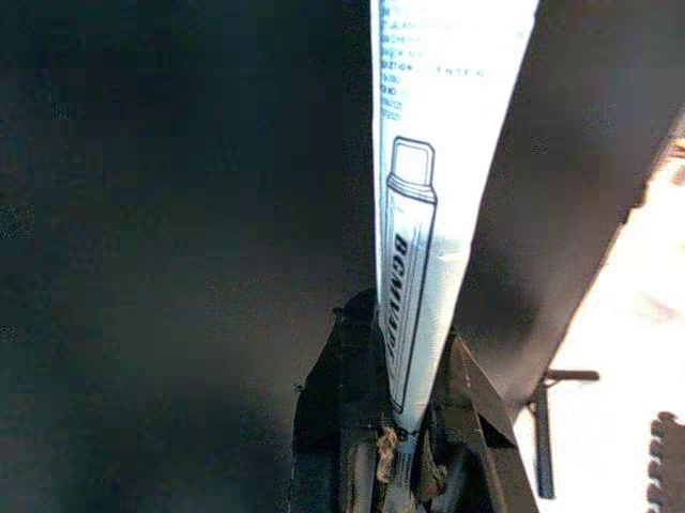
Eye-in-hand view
(1) Depth to the long white carton located at x=440, y=191, please. Use mm. Digits only.
Solution: 57
(2) Camera-to-spot at pixel x=408, y=282 range? Use mm. Digits only.
Solution: 62
(3) What's the distance from my viewpoint to the spot at pixel x=450, y=186? Use mm. Digits only.
Solution: 57
